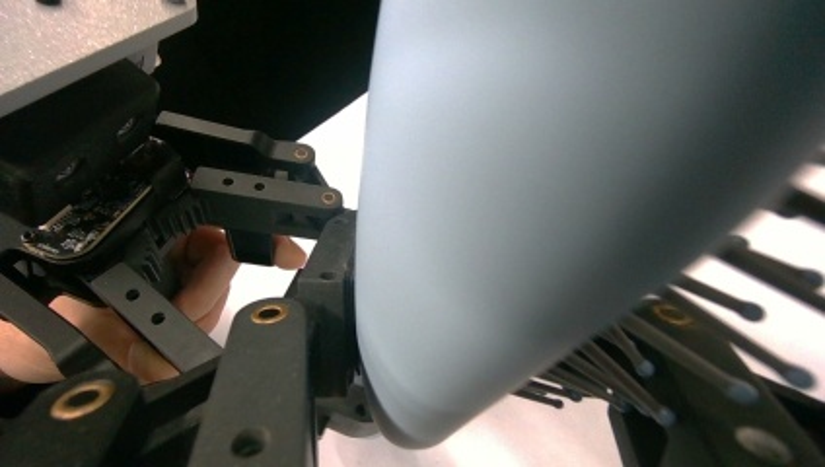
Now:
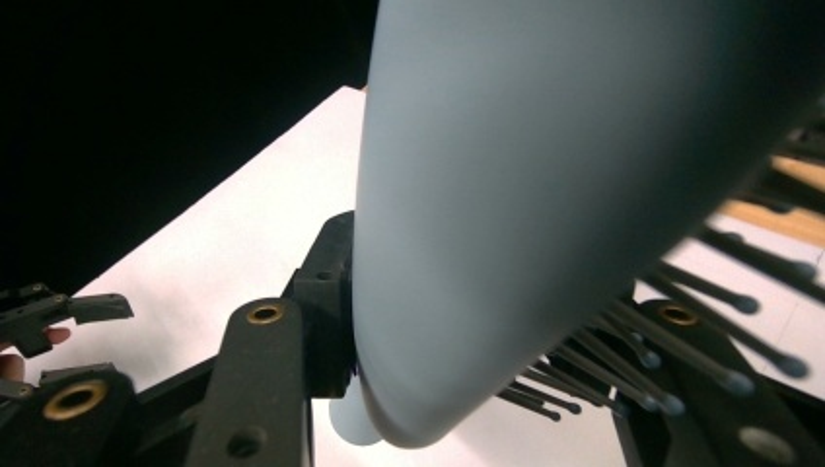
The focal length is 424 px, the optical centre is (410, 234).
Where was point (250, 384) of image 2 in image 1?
on the gripper
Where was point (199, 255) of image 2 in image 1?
[356, 138]
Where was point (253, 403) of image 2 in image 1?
on the gripper
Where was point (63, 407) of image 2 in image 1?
on the gripper
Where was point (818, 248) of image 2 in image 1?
out of view
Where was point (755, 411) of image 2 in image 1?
on the gripper
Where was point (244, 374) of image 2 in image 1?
on the gripper
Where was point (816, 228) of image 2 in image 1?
out of view
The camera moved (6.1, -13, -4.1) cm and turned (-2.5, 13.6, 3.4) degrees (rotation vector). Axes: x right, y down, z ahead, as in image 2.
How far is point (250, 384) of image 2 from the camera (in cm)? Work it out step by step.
Match in image 1: it moves with the camera, so can't triangulate
Depth: about 5.9 cm
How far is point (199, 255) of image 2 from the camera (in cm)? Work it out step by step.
Match in image 1: (356, 138)
Lens distortion: small
With the camera's turn undone = (356, 138) rotated by (2.5, -13.6, -3.4) degrees = (240, 118)
Disparity in y = 118 - 255 = -137 px
Pixels from centre = 118 - 234 = -116 px
Depth = (focal length * move down - pixels from centre * move ahead) / disparity = (424 * (-13) - (-116) * (-4.1)) / (-137) = (-5512 - 475.6) / (-137) = -5987.6 / (-137) = 43.7 cm
